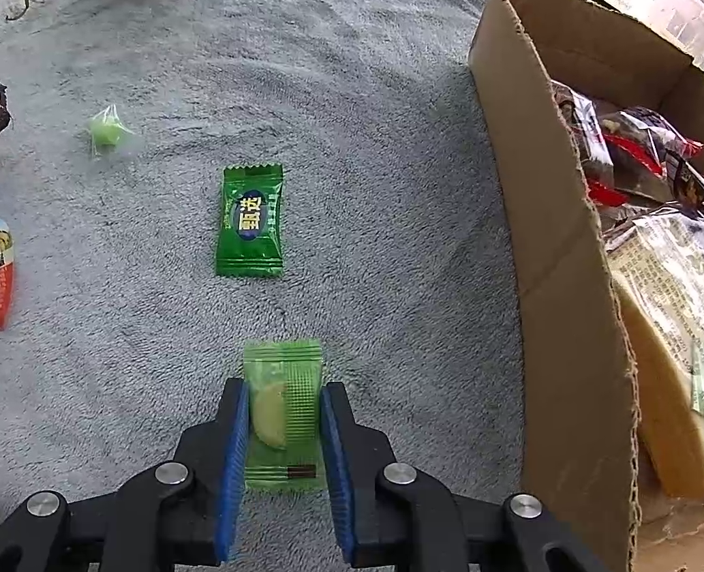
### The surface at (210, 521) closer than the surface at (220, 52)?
Yes.

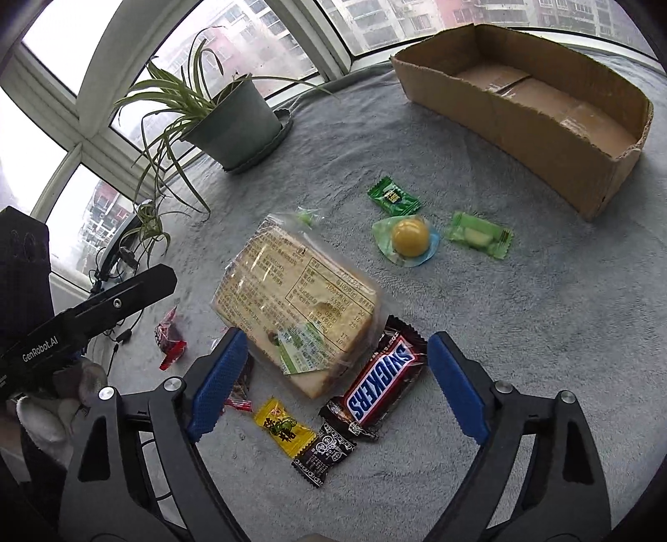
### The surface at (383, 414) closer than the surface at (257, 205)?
Yes.

